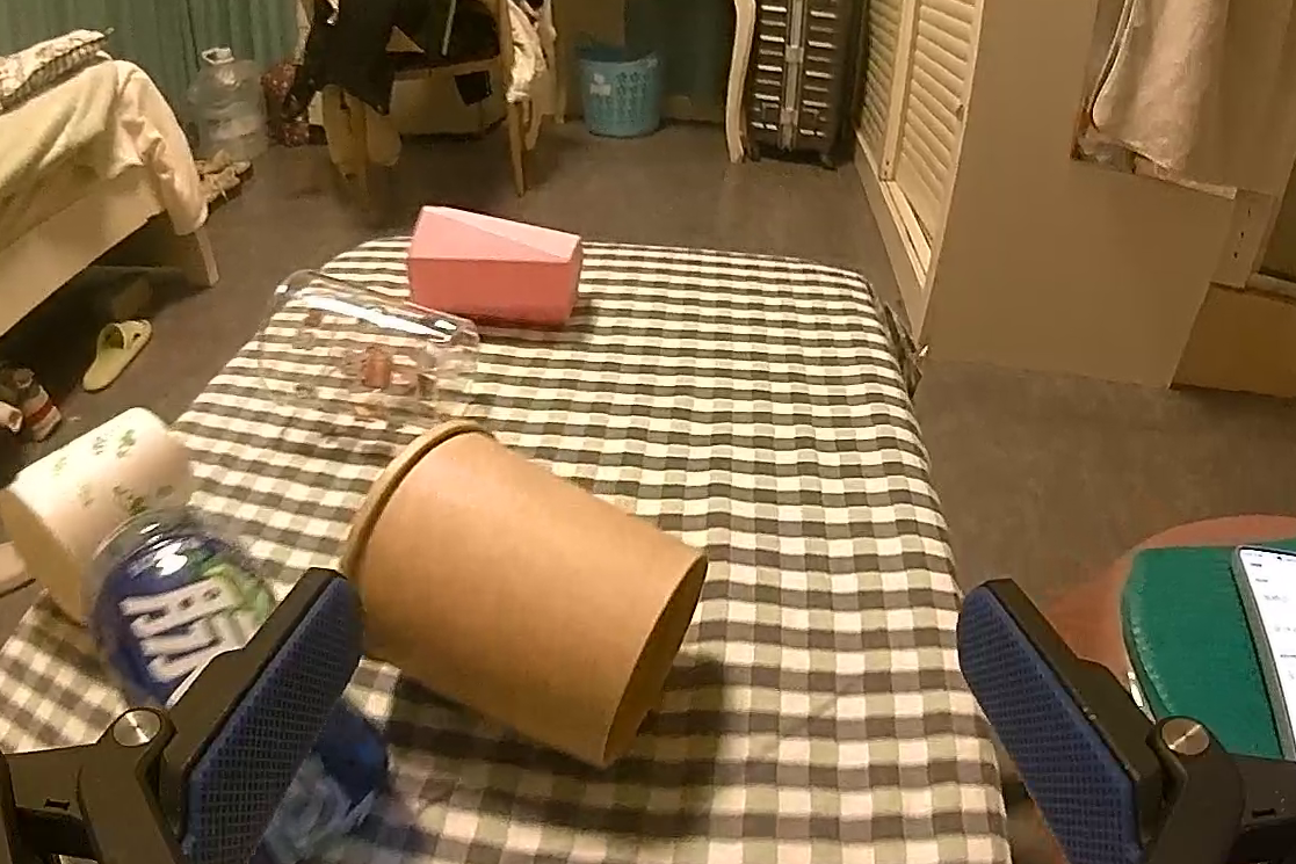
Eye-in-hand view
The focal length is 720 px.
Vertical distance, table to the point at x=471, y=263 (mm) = 43
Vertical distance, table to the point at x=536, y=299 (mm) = 20
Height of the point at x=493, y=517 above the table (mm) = 75
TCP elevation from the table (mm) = 111
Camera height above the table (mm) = 214
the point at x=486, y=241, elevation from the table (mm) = 52
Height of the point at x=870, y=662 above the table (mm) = 0
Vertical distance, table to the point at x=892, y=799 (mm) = 0
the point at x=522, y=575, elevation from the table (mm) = 70
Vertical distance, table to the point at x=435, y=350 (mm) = 45
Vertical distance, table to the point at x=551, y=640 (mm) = 62
